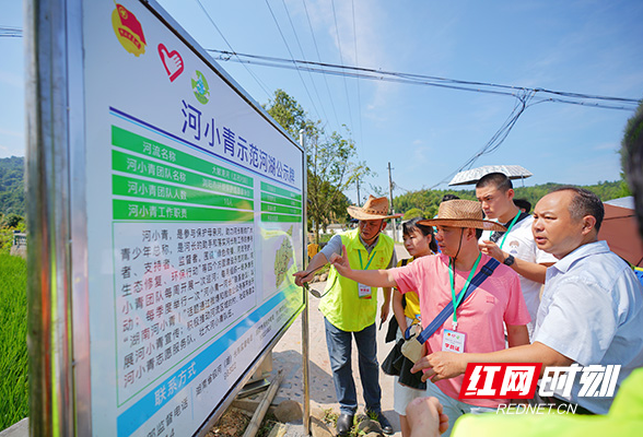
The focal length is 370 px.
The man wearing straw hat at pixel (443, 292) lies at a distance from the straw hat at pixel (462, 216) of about 0.33 m.
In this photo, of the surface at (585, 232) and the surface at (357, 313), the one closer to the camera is the surface at (585, 232).
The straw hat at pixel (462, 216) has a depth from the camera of 1.54 m.
